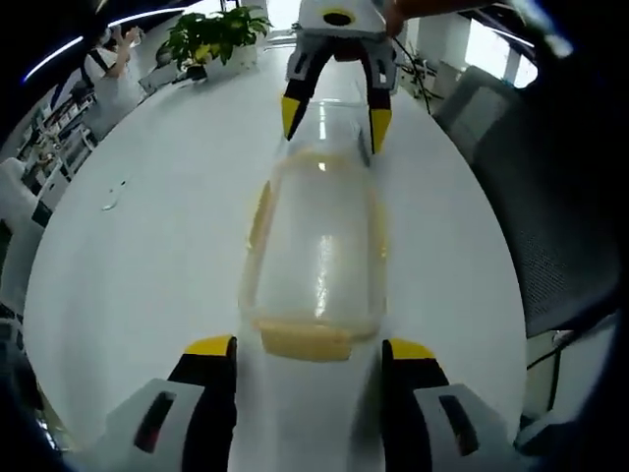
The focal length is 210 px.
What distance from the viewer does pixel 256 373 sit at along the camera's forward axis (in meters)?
0.13

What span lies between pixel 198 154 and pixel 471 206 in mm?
386

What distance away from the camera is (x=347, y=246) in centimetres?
17.7

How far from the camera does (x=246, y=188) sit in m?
0.22

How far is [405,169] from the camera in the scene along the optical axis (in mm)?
228

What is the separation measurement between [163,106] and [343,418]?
878 mm

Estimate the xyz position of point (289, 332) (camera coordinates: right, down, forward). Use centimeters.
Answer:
(-1.6, 6.5, 14.3)

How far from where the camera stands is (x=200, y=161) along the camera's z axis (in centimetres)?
25.0

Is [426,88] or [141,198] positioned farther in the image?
[426,88]

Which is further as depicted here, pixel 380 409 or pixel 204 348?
pixel 380 409

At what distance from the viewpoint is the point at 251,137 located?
27.0 centimetres

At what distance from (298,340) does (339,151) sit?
21.7 centimetres

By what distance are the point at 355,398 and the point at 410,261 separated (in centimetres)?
12.2

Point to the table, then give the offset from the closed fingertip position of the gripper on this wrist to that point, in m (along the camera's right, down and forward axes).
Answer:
(147, 246), offset (-0.183, -0.048, 0.060)

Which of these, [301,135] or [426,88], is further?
[426,88]

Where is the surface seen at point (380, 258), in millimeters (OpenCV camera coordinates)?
(60, 12, 170)

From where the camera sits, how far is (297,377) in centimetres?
12.7

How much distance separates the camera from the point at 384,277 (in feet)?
0.53
